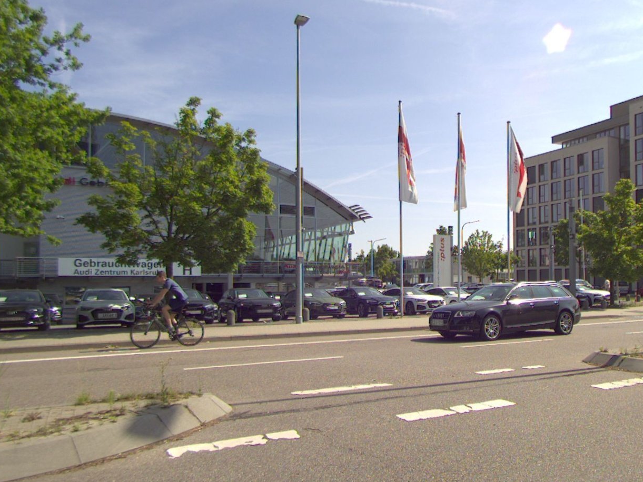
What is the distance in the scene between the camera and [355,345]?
37.3 feet

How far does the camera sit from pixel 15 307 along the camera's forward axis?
17.5 metres

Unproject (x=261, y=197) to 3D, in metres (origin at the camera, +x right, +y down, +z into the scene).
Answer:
(-2.16, -1.55, 19.64)

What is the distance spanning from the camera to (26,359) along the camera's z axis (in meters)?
10.3

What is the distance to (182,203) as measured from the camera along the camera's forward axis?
51.6 feet

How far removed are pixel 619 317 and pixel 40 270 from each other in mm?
30252

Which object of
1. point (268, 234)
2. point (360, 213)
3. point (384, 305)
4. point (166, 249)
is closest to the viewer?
point (166, 249)

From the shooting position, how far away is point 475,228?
53.4 metres

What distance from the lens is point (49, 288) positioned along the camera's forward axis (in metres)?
32.6

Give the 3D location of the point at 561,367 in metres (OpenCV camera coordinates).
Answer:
(3.65, 1.84, 7.48)

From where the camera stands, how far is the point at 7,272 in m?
35.1

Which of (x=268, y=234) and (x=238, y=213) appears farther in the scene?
(x=268, y=234)

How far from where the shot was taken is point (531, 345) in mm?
10453

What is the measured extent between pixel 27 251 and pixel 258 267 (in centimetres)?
1609

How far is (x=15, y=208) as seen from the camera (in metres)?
15.2

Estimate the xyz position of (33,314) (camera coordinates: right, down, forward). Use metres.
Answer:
(-9.20, 2.32, 17.79)

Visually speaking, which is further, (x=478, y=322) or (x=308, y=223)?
(x=308, y=223)

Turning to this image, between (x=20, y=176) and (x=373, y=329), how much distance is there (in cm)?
1067

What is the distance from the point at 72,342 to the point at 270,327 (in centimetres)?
514

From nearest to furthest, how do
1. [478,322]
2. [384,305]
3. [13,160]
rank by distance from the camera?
1. [478,322]
2. [13,160]
3. [384,305]

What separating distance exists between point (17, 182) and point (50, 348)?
13.4 ft

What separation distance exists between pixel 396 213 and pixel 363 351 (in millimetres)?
11742

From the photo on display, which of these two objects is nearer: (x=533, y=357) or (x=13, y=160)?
(x=533, y=357)
